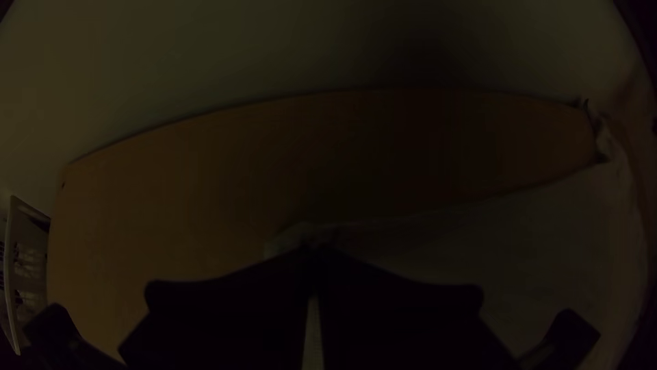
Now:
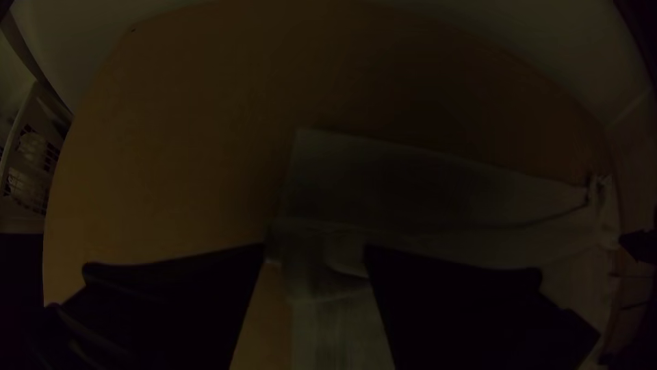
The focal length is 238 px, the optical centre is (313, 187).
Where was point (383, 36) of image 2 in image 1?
[401, 186]
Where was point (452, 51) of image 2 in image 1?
[508, 160]
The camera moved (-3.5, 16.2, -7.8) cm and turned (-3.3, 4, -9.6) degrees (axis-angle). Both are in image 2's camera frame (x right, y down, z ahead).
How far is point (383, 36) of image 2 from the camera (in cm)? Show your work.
In image 1: (401, 186)
Lens distortion: too large to triangulate
Depth: about 20.9 cm
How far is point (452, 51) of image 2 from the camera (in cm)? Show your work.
In image 1: (508, 160)
Lens distortion: too large to triangulate
Depth: about 21.6 cm
